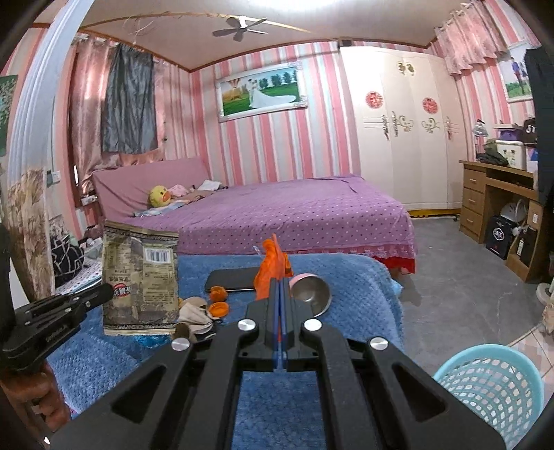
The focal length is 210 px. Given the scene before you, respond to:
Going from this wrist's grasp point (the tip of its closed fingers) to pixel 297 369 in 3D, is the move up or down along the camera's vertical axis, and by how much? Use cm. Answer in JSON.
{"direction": "down", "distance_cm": 1.8}

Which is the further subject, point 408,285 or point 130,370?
point 408,285

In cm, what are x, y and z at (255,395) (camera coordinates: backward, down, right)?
(-21.9, 22.4, -2.9)

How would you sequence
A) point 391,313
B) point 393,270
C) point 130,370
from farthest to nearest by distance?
point 393,270
point 391,313
point 130,370

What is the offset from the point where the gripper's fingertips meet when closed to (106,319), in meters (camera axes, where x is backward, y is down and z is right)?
(-0.023, 0.059, -0.178)

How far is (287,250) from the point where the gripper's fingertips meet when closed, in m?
1.017

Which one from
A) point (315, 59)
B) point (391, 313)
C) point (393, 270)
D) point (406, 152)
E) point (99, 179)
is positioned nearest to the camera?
point (391, 313)

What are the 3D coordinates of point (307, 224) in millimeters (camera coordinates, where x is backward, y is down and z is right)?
(-1081, -17, 154)

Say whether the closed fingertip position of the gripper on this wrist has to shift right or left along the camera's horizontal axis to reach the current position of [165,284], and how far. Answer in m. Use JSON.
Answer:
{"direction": "left", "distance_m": 0.129}

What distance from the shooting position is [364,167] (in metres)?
2.193

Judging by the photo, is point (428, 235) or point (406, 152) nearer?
point (428, 235)

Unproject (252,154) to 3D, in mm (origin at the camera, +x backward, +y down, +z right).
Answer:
(-2994, -1073, -366)

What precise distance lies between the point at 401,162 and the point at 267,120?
1.897 metres

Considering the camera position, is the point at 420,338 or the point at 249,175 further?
the point at 249,175

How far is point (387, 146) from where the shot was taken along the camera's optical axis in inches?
80.79

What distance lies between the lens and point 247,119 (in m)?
2.835

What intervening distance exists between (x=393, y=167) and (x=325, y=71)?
5.508ft

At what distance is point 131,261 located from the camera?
18.7 cm

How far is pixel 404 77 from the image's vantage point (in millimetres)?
1725

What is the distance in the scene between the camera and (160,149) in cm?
212.9

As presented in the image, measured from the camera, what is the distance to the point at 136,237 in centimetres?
19.9

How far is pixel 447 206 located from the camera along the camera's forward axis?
6.765 ft

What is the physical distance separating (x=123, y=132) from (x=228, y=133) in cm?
169.1

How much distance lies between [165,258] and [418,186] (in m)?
2.659

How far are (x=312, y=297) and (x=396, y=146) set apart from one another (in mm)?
2327

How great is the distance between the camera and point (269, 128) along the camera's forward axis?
2829mm

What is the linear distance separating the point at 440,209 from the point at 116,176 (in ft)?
11.832
